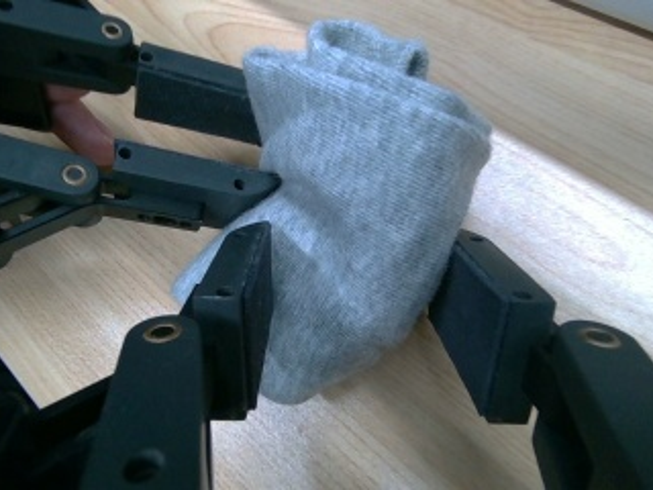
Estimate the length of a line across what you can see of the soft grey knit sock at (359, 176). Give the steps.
Physical size: about 6.9 cm
Endpoints: (337, 381), (375, 30)
Size in the image = sqrt((375 - 337)^2 + (381 - 30)^2) = 353 px
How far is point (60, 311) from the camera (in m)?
0.149
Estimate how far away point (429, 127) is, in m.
0.076
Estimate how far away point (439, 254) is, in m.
0.086
